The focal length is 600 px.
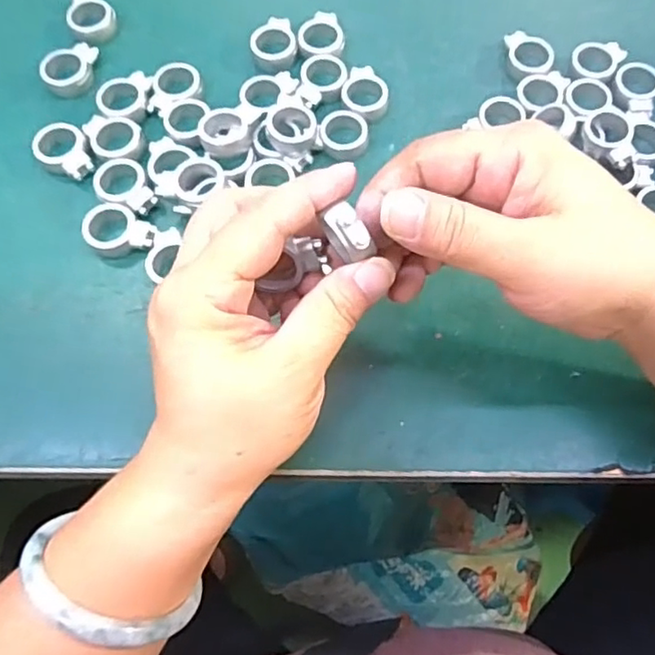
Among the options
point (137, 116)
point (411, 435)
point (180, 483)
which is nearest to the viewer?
point (180, 483)

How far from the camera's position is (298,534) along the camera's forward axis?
1.811 ft

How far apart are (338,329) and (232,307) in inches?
1.47

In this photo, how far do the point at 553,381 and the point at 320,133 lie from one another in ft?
0.579

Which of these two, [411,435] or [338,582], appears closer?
[411,435]

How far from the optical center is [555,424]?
0.265 m

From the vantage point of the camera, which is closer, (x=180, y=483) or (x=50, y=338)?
(x=180, y=483)

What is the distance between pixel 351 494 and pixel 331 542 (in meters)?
0.094

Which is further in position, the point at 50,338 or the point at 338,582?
the point at 338,582

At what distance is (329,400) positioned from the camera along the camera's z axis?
28.0 centimetres

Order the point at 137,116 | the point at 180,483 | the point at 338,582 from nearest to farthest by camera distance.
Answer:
the point at 180,483 < the point at 137,116 < the point at 338,582

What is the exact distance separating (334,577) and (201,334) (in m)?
0.619

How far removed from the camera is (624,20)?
0.351 m

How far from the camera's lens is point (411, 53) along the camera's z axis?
1.180 feet

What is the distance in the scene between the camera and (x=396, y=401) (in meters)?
0.277

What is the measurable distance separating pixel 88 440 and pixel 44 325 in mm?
63

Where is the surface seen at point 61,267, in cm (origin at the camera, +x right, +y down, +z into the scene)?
(-12.9, -2.8, 32.1)

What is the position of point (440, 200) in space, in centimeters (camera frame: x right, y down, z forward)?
(3.9, -4.2, 20.2)

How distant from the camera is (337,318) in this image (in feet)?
0.711

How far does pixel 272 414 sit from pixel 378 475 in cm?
8.0

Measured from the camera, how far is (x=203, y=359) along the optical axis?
0.206 metres

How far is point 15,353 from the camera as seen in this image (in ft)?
1.007

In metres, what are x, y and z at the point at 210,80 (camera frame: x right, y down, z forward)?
(-0.064, -0.140, 0.364)
